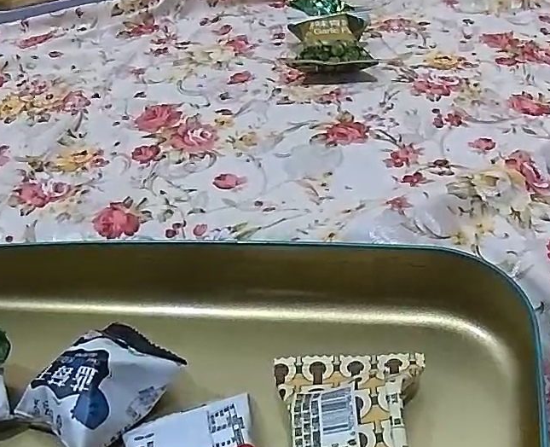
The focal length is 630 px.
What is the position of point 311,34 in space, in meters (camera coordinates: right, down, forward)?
(0.023, -0.115, 0.374)

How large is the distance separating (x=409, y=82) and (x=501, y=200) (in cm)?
12.0

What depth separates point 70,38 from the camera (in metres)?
0.47

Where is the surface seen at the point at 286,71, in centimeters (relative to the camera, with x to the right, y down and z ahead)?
(0.8, -9.6, 39.4)

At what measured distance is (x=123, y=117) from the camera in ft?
1.23

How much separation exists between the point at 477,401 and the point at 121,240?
15.9cm

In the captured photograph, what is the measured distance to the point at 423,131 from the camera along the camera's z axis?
32.7cm

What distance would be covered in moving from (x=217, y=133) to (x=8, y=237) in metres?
0.12

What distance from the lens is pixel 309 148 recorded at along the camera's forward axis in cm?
32.5

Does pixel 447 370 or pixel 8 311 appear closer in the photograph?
pixel 447 370

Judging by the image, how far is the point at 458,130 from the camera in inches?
12.85

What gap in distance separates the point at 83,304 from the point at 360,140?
0.16 m

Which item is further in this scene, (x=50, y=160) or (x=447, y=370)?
(x=50, y=160)

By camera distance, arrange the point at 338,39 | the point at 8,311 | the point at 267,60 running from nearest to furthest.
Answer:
the point at 8,311, the point at 338,39, the point at 267,60

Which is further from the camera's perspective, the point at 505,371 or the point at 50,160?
the point at 50,160

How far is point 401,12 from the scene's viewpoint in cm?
45.0

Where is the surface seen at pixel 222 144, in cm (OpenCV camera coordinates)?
(-2.7, -4.2, 33.8)

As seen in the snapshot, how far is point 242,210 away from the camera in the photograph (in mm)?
291

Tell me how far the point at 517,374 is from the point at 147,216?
176mm

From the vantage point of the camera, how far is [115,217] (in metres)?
0.30

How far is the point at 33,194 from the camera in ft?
1.06

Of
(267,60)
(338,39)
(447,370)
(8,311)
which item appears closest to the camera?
(447,370)

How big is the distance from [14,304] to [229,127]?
0.15 meters
